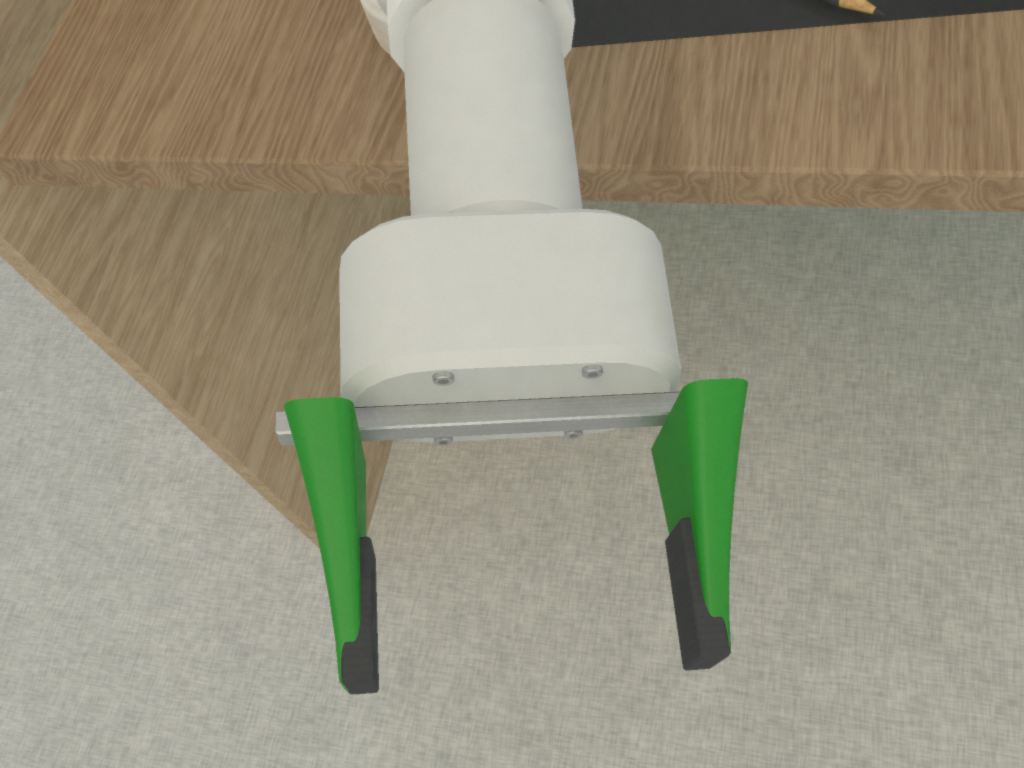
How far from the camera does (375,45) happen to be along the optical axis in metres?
0.596

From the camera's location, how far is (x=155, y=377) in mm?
861

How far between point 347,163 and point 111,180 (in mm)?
164

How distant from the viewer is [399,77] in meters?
0.579

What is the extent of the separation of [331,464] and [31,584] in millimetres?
1332

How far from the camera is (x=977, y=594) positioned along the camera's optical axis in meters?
1.118

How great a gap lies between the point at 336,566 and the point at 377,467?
1116mm

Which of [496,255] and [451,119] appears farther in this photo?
[451,119]

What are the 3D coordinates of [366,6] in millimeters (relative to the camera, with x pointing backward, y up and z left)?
(-563, 207, 80)

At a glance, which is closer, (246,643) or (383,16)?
(383,16)

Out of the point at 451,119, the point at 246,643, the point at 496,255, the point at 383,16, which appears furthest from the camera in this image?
the point at 246,643

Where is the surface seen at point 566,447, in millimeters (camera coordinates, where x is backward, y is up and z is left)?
(-1309, -81, -70)

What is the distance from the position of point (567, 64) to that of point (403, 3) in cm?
28.7

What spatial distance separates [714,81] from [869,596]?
78.5cm

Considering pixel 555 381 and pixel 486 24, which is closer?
pixel 555 381

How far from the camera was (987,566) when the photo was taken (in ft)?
3.707

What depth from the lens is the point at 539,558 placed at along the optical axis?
1245mm

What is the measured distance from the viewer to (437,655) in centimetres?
121.3

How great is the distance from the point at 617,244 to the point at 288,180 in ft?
1.247

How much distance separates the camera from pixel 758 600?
1165 millimetres

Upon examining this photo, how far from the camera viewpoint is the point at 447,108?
0.263m

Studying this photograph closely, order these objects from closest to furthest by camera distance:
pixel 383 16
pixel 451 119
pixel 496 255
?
pixel 496 255
pixel 451 119
pixel 383 16

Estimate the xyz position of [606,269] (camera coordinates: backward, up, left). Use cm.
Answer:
(-23.9, 2.7, -2.2)
